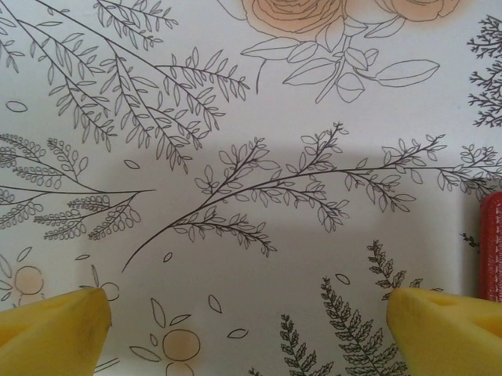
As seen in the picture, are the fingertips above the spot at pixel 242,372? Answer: Yes.
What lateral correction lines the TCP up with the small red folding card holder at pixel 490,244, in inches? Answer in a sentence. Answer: The side-to-side move that centers the gripper on the small red folding card holder at pixel 490,244 is 2.7 in to the right.
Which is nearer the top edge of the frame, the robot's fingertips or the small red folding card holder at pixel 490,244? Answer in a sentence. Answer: The small red folding card holder at pixel 490,244 is closer to the top edge than the robot's fingertips.
